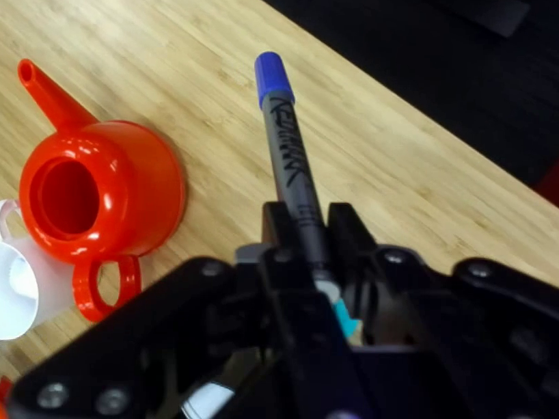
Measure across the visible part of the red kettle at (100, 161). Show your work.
Actual span: about 10.8 cm
Opposite edges: (25, 162), (178, 161)
Apparent span = sqrt((178 - 25)^2 + (162 - 161)^2) = 153 px
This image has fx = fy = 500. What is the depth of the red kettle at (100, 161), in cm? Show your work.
Depth = focal length * actual span / apparent span = 500 * 10.8 / 153 = 35.3 cm
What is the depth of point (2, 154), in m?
0.46
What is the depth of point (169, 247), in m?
0.41
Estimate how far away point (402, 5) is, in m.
1.04
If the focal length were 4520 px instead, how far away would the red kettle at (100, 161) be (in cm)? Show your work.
Depth = focal length * actual span / apparent span = 4520 * 10.8 / 153 = 319.1 cm
